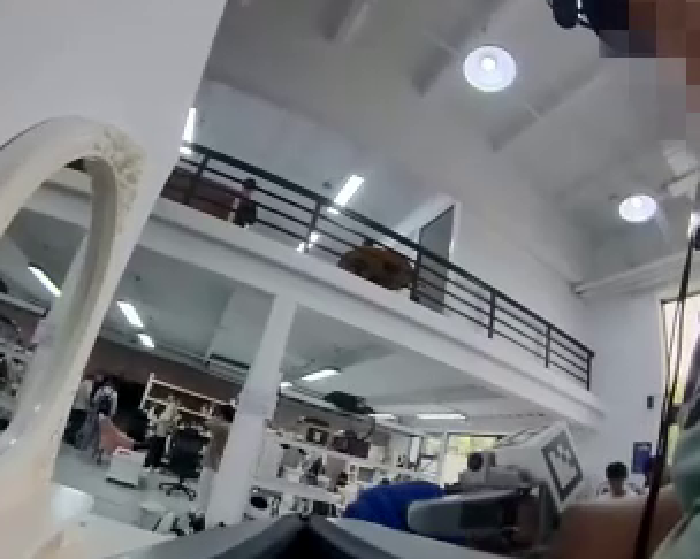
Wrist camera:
Is the spot at (x=556, y=288) or the spot at (x=35, y=539) the nearer one?
Options: the spot at (x=35, y=539) | the spot at (x=556, y=288)
the spot at (x=35, y=539)
The spot at (x=583, y=215) closer than the spot at (x=383, y=79)?
Options: No | Yes
No
Estimate the distance from the camera to the spot at (x=417, y=327).
Options: 6.80 m | 3.68 m
3.68 m
For this photo, is the spot at (x=510, y=502) or the spot at (x=595, y=203) closer to the camera?
Options: the spot at (x=510, y=502) | the spot at (x=595, y=203)
the spot at (x=510, y=502)
